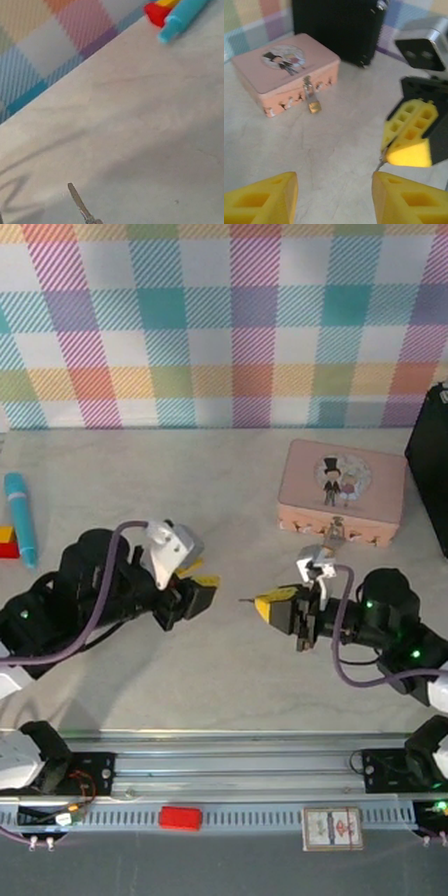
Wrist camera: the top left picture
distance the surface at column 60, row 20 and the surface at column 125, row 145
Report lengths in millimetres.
346mm
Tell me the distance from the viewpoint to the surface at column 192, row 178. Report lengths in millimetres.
397mm
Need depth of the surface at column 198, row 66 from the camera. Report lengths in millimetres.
525mm
